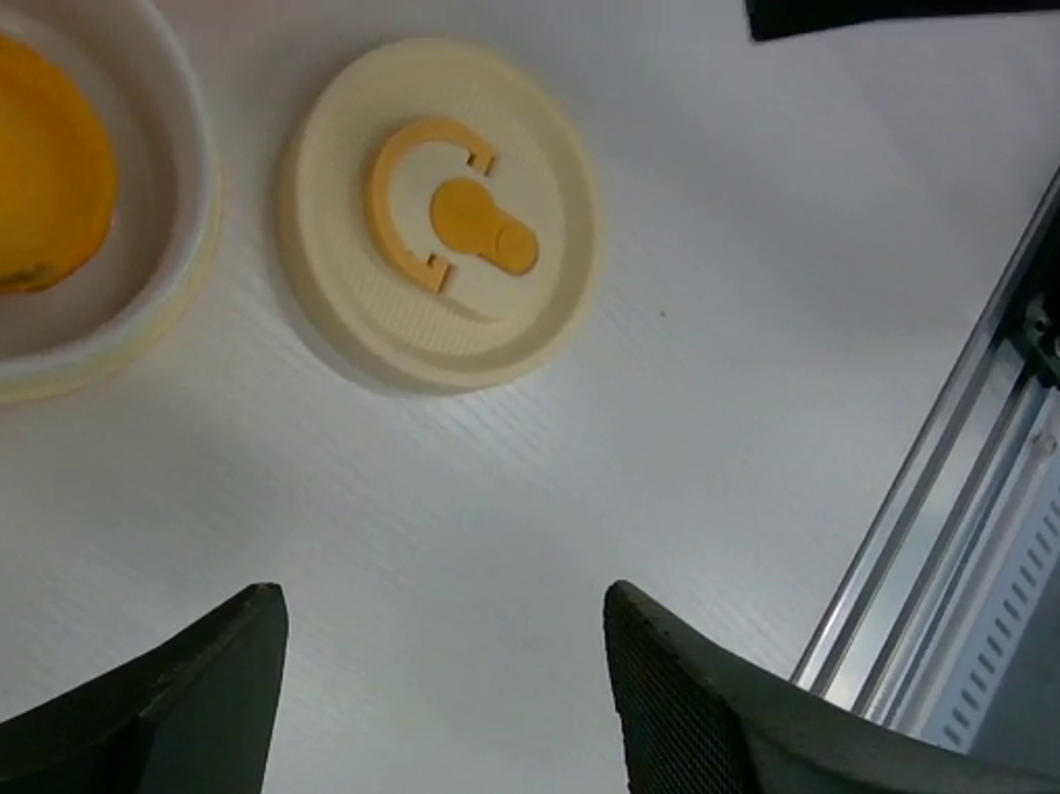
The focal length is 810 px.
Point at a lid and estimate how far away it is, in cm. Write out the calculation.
Position in the image: (437, 192)
Opposite edges: (440, 40), (440, 389)
Span in pixels = 389 − 40 = 349 px
Real span ≈ 11.5 cm
Distance = focal length × real span ÷ span in pixels = 810 × 11.5 ÷ 349 = 26.7 cm
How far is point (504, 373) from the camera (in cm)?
28.0
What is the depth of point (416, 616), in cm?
28.8
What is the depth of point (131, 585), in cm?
24.7
